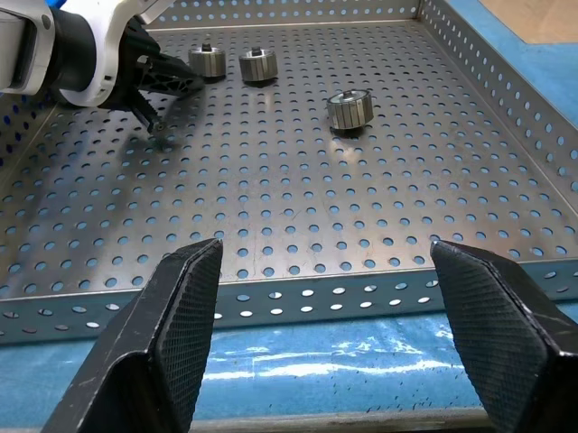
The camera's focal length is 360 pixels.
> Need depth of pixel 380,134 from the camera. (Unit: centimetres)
approx. 28.4 cm
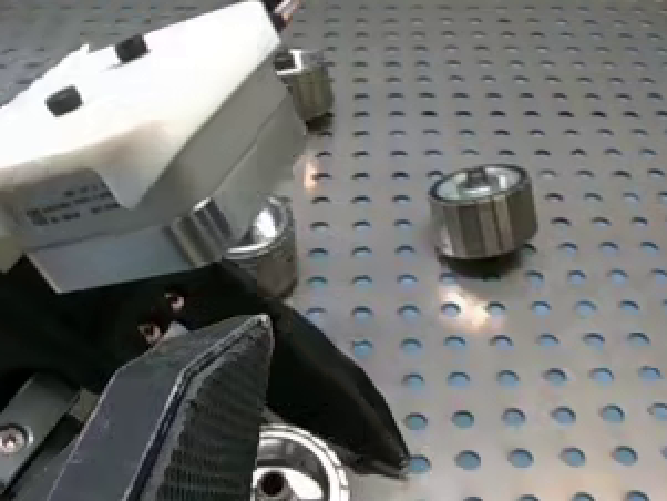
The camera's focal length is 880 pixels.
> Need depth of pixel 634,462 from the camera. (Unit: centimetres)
approx. 22.9 cm
